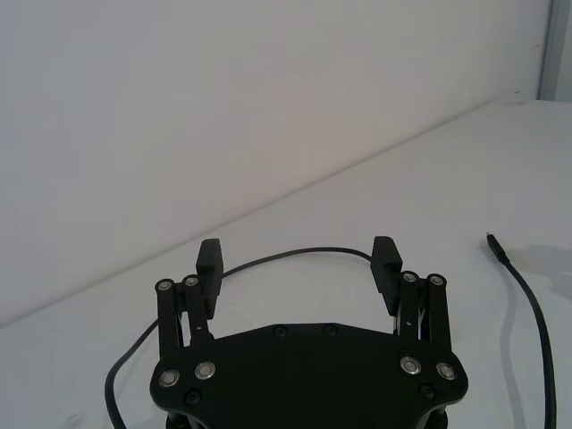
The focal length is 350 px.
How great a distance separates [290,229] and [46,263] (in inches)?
10.33

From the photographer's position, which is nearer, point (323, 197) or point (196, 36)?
point (196, 36)

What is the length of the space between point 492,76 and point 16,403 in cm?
85.9

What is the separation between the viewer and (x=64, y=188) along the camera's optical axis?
0.33 m

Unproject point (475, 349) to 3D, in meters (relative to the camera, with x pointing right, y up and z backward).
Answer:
(0.139, -0.097, -0.254)

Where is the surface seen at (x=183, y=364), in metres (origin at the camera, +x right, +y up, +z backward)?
(-0.029, -0.043, -0.101)

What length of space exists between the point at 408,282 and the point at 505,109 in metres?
0.72

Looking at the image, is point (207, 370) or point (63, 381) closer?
point (207, 370)

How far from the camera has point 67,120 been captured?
1.012ft

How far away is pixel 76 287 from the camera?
377 mm

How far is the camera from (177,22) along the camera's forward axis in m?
0.33

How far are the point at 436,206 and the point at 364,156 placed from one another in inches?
6.57

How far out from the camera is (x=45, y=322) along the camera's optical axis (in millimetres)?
346

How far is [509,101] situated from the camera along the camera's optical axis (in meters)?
0.73

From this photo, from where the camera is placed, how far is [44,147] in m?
0.31

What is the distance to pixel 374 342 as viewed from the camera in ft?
0.34

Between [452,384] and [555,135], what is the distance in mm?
623

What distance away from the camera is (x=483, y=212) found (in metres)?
0.40

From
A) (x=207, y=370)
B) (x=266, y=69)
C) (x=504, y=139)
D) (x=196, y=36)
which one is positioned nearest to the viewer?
(x=207, y=370)

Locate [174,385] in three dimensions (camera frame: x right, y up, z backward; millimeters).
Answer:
(-30, -46, -95)

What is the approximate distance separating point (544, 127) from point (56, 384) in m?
0.75

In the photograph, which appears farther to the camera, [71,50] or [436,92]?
[436,92]

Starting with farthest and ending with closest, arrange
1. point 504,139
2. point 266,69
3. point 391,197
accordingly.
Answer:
point 504,139, point 391,197, point 266,69
